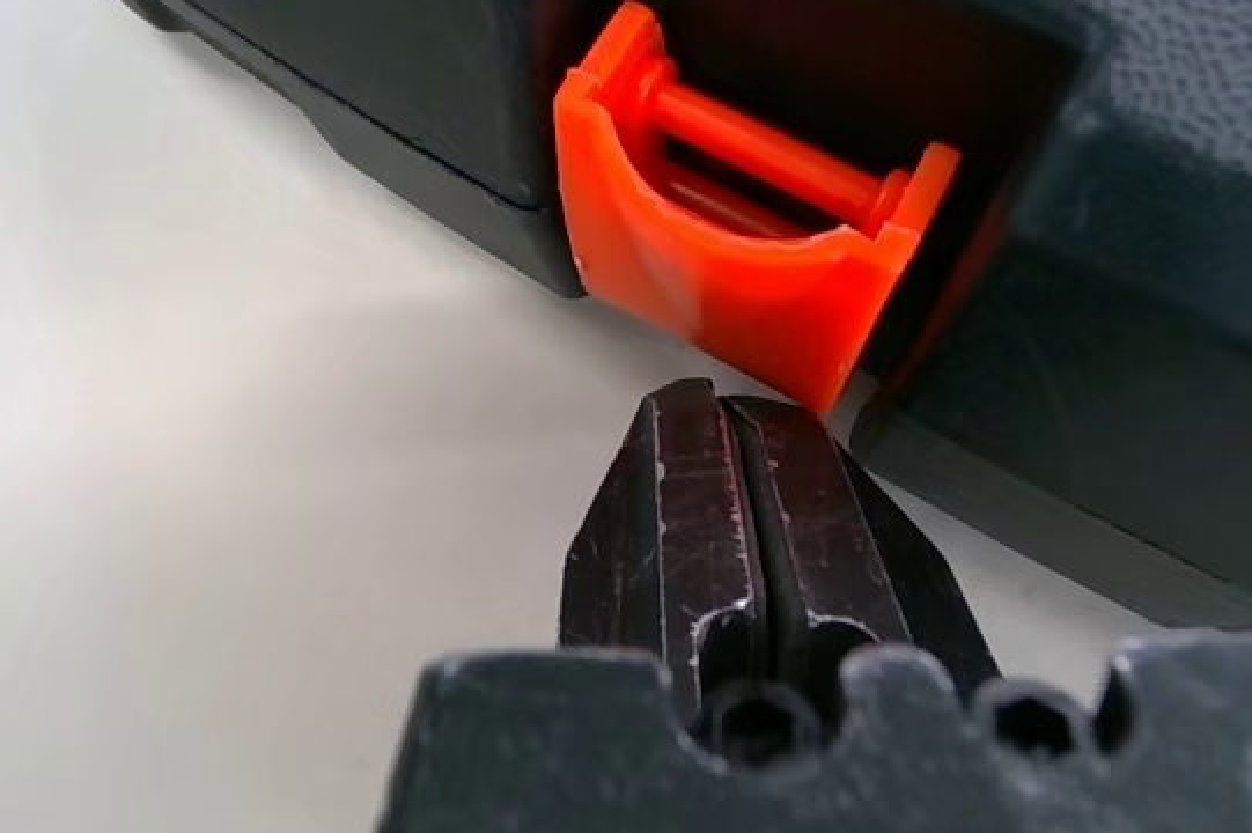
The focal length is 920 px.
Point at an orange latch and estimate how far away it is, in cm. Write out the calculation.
Pixel: (783, 299)
Opposite edges: (555, 107), (893, 285)
Apparent span = √((893 − 555)² + (285 − 107)²) = 382 px
Real span ≈ 2.6 cm
Distance = focal length × real span ÷ apparent span = 920 × 2.6 ÷ 382 = 6.3 cm
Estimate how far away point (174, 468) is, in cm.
10.9
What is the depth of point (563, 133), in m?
0.065
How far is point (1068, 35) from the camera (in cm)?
5.3
